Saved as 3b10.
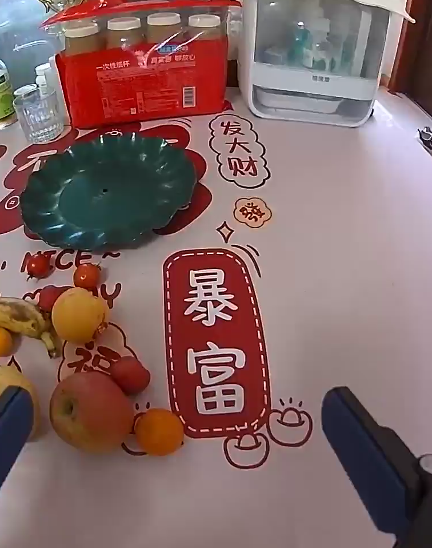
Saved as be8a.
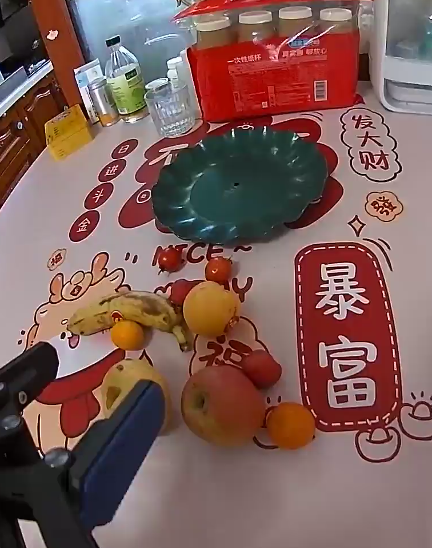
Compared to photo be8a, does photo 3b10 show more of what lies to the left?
No
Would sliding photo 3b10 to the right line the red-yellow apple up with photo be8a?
Yes
